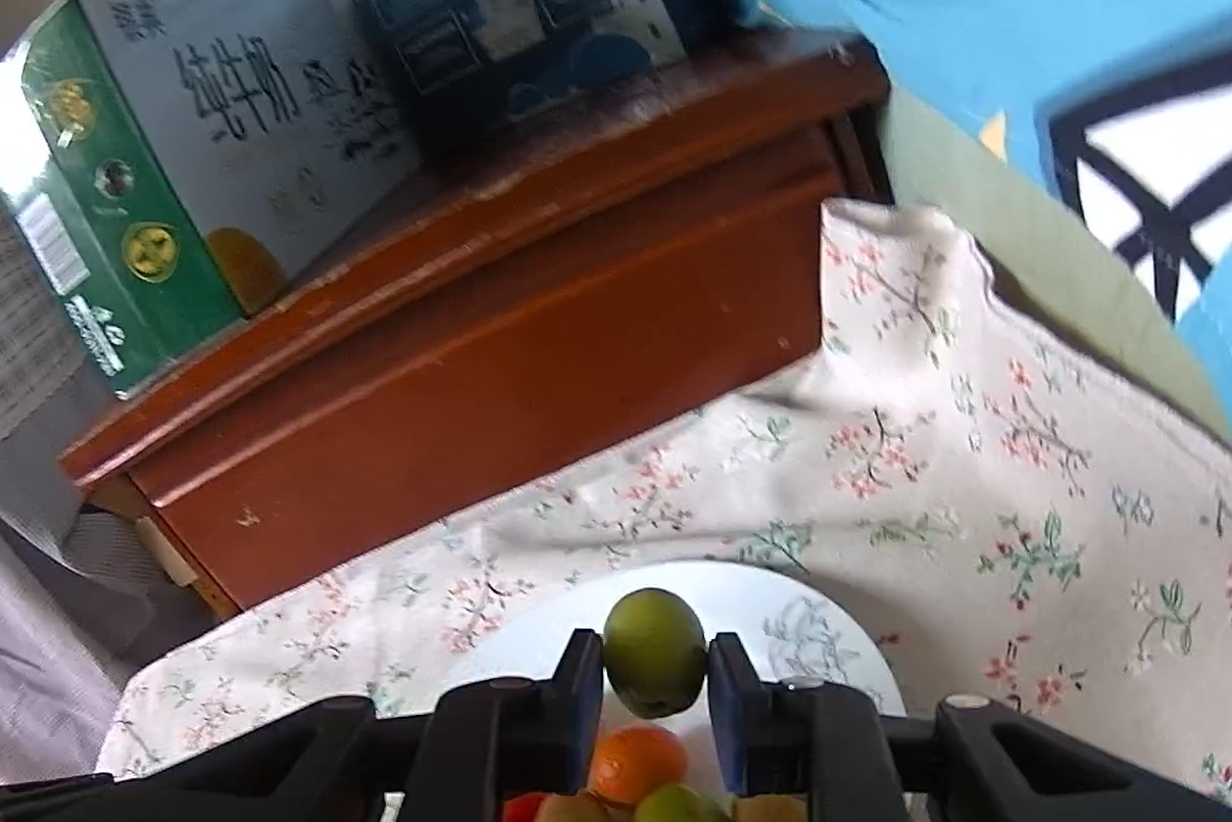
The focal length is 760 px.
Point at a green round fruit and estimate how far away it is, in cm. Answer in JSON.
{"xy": [655, 653], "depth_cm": 13.9}
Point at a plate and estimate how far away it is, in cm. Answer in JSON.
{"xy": [822, 632], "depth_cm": 25.9}
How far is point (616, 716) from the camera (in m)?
0.280
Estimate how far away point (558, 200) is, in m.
0.311
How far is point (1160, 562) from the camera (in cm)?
18.7
